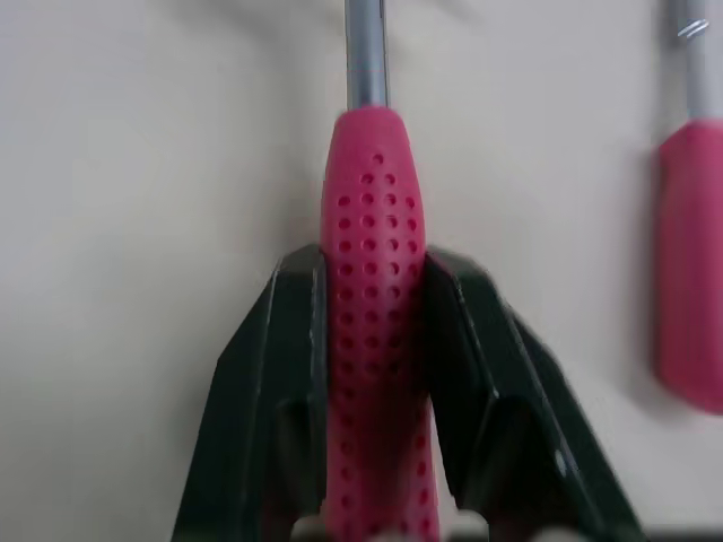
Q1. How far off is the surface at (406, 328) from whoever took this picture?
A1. about 7.8 centimetres

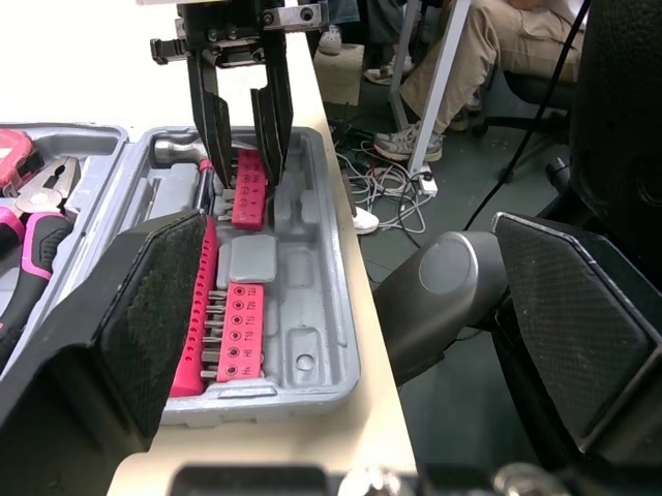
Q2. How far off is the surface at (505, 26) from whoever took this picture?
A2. about 124.4 centimetres

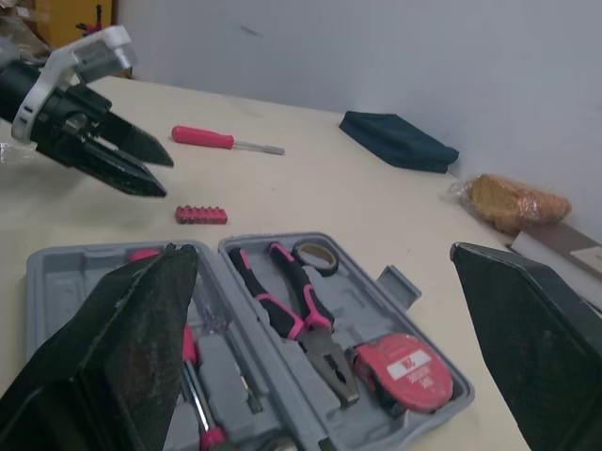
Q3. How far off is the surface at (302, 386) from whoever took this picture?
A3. about 21.7 centimetres

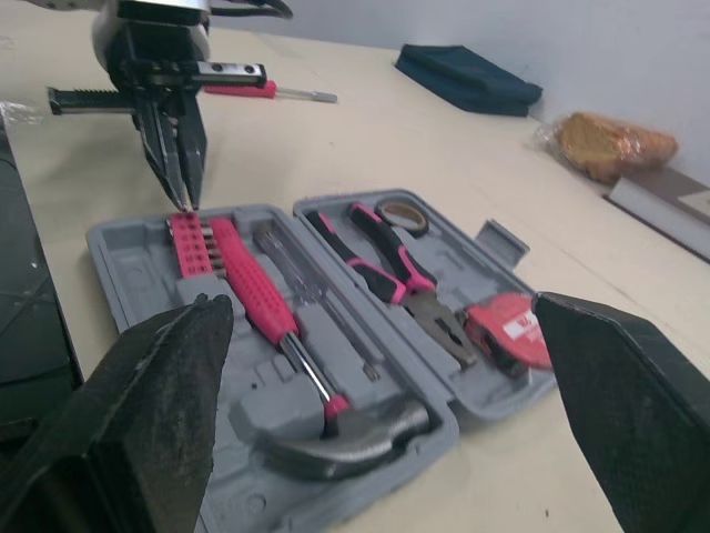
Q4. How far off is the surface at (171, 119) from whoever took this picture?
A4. about 25.8 centimetres

